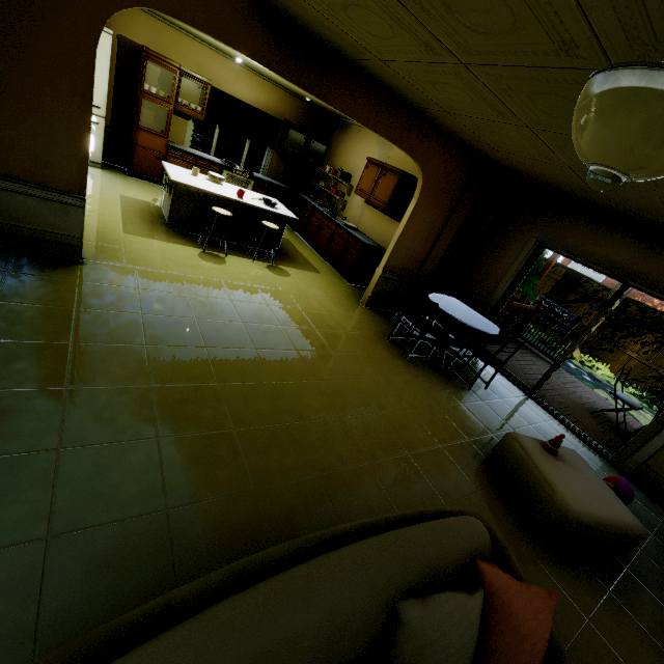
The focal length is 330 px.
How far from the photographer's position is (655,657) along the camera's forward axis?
7.47ft

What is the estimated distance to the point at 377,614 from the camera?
1.06m

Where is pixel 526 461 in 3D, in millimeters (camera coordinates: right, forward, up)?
(1808, 3086, -1201)

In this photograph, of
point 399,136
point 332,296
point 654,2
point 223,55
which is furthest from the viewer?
point 223,55

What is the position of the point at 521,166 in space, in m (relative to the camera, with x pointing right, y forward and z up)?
(2.50, 4.39, 2.19)

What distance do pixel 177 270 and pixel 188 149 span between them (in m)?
4.37

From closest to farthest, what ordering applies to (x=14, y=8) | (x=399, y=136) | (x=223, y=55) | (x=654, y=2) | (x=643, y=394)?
1. (x=654, y=2)
2. (x=14, y=8)
3. (x=399, y=136)
4. (x=223, y=55)
5. (x=643, y=394)

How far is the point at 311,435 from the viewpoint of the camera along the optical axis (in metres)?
2.74

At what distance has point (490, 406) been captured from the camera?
4531 millimetres

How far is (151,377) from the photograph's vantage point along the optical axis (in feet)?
8.45

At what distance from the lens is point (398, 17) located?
2.06m

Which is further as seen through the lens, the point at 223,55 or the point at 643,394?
the point at 643,394

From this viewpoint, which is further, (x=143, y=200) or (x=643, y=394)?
(x=643, y=394)

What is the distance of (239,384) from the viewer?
290 cm

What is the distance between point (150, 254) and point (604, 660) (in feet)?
18.2

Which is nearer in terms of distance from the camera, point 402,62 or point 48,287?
point 402,62

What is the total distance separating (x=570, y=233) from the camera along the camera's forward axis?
5.07 metres

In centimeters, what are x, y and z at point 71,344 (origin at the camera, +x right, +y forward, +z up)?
(-198, 252, -10)

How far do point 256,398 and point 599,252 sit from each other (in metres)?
5.17

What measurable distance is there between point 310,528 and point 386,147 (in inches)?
277

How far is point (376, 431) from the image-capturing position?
3113mm

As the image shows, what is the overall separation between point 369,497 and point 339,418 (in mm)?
770

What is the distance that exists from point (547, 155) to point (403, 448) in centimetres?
328
